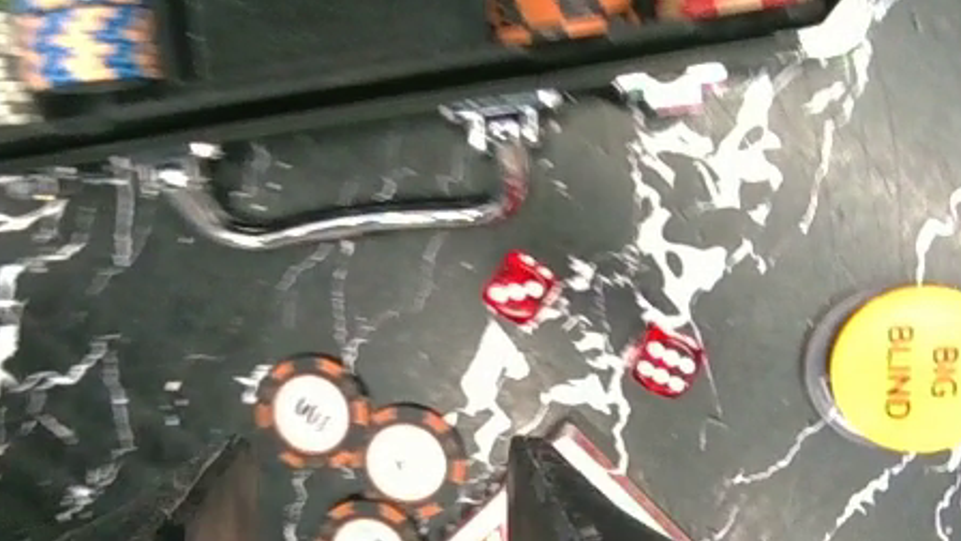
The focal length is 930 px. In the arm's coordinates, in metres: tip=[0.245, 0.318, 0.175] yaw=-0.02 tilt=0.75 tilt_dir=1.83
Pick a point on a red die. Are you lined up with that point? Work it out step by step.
Red die: pixel (666, 359)
Going straight down, the gripper lands at: (518, 328)
Offset right in the image ≈ 0.046 m
Offset up in the image ≈ -0.009 m
Image right, in the arm's axes = (cos(yaw), sin(yaw)) = (cos(-0.02), sin(-0.02)) = (1.000, -0.020)
Image up, in the arm's axes = (-sin(yaw), cos(yaw)) = (0.020, 1.000)
Move = offset right * image right + offset up * image up = 0.046 * (1.000, -0.020) + (-0.009) * (0.020, 1.000) = (0.046, -0.010) m
Goal = tip + move = (0.245, 0.318) + (0.046, -0.010) = (0.291, 0.308) m
Distance to move = sqrt(0.046^2 + (-0.010)^2) = 0.047 m
Lined up (within 0.02 m)? 0.047 >= 0.02, so no
